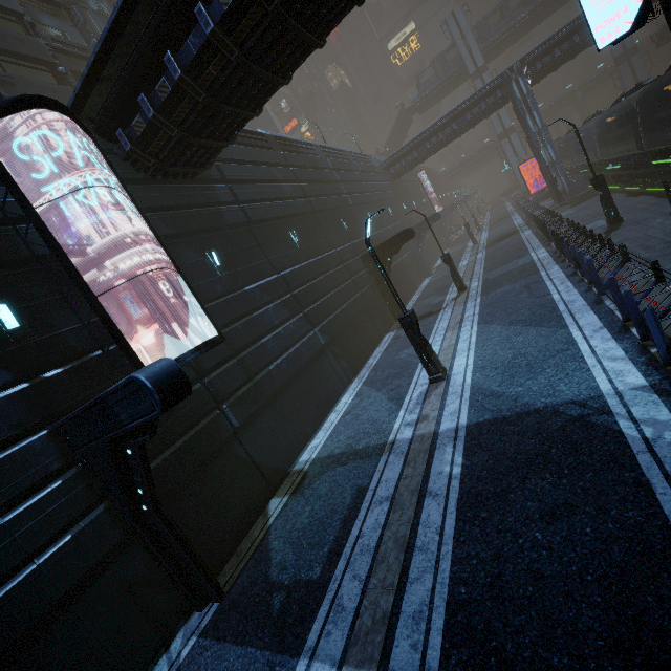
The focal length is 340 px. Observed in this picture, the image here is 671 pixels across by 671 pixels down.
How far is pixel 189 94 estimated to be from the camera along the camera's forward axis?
8555mm

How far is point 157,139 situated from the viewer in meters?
9.45

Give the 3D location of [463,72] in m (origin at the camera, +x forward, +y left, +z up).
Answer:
(48.75, -18.66, 38.16)

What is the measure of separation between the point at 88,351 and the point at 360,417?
8094 mm

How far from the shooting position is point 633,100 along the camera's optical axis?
42.0 m

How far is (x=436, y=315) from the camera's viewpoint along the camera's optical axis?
60.7 feet

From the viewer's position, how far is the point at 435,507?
6.34 m

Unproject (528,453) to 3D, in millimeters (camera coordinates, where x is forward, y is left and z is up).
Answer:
(6336, -3653, -2227)

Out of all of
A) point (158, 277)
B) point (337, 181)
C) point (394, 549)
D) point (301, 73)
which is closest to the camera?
point (394, 549)

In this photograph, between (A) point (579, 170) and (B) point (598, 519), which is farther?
(A) point (579, 170)

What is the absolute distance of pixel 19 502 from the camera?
596 centimetres

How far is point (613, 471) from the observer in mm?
5145

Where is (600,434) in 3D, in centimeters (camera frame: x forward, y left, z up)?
(587, -463, -173)

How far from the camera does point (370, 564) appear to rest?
6.00m

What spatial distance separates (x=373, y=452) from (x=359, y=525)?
244cm

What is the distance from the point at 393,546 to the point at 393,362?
9656mm

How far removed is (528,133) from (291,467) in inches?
1333

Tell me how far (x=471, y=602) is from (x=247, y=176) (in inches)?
627

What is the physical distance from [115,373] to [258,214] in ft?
30.4

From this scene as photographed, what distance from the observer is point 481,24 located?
45656mm

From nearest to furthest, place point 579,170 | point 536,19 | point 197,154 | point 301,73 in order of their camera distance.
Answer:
point 197,154, point 579,170, point 536,19, point 301,73

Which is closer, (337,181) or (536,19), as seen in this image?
(337,181)

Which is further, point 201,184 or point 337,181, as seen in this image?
point 337,181
